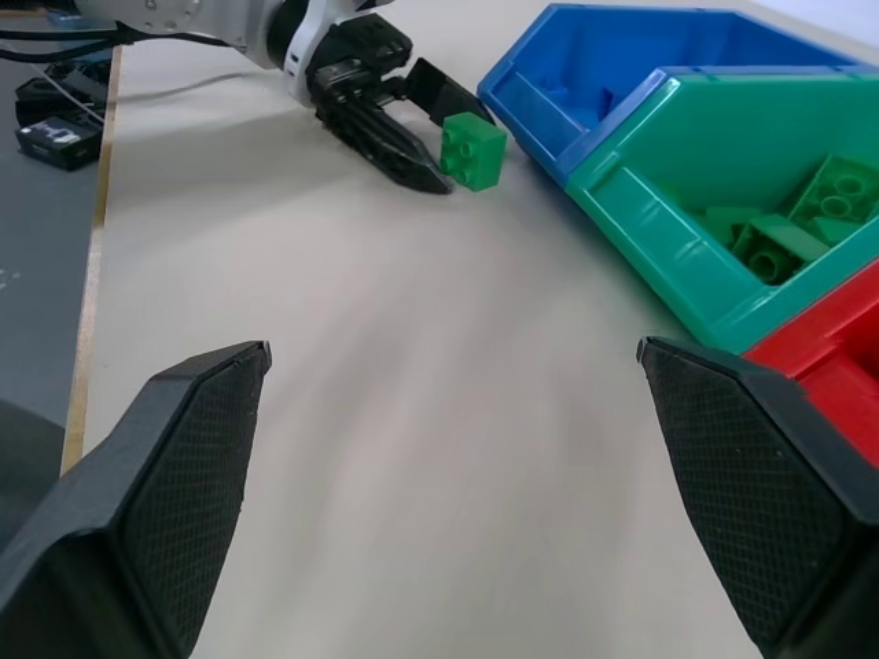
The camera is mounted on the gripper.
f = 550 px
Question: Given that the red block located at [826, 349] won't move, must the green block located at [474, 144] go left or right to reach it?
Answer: right

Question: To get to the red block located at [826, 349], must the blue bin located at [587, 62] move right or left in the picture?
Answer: right

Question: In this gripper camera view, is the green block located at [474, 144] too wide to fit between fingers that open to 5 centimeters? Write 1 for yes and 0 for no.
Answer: 0

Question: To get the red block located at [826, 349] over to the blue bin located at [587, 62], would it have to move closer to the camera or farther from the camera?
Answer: farther

